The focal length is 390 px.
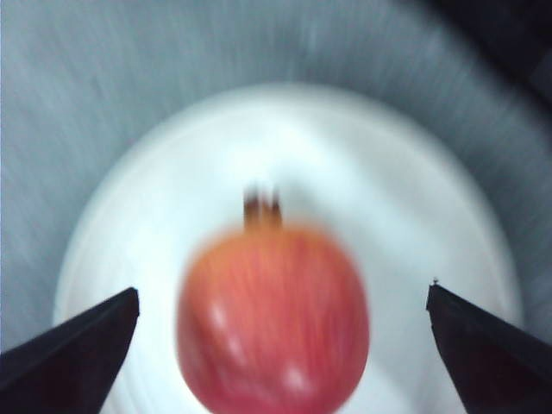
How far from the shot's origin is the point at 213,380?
0.14 meters

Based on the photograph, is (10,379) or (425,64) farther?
(425,64)

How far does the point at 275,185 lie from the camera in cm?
20.9

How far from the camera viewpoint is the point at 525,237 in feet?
0.63

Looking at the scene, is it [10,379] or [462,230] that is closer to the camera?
[10,379]

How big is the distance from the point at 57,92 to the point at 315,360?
0.21 m

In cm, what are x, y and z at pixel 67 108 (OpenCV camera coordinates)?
(-12.8, -5.8, 23.2)

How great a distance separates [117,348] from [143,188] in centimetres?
12.3

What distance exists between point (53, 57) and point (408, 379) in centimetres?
26.9

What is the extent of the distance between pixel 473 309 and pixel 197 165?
157 millimetres

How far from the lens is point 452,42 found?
20.8cm

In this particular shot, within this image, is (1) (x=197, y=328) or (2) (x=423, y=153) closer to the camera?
(1) (x=197, y=328)

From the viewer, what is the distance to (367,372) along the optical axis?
0.19 meters

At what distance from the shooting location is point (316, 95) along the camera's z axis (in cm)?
21.7

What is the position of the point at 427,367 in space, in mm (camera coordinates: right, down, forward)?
(68, 76, 184)

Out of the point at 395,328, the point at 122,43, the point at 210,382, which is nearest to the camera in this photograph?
the point at 210,382

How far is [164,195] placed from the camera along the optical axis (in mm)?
213

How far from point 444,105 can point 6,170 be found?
25.0cm

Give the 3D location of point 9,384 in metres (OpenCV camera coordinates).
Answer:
(-0.050, 0.033, 0.071)

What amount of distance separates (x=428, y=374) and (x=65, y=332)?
15.8 centimetres

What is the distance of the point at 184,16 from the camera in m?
0.23

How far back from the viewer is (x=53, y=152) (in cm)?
22.8

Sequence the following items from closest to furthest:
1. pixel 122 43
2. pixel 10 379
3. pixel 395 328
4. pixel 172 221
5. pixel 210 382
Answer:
pixel 10 379 < pixel 210 382 < pixel 395 328 < pixel 172 221 < pixel 122 43
